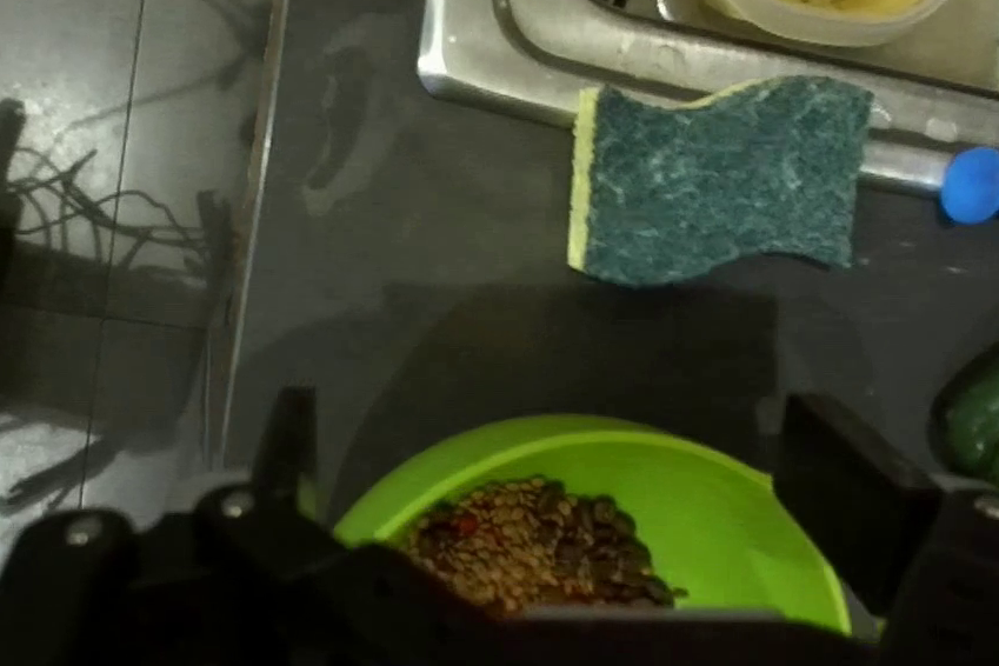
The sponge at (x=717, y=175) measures 6.0 centimeters across.
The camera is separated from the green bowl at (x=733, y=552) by 30.2 centimeters.
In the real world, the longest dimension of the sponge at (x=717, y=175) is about 10.8 centimeters.
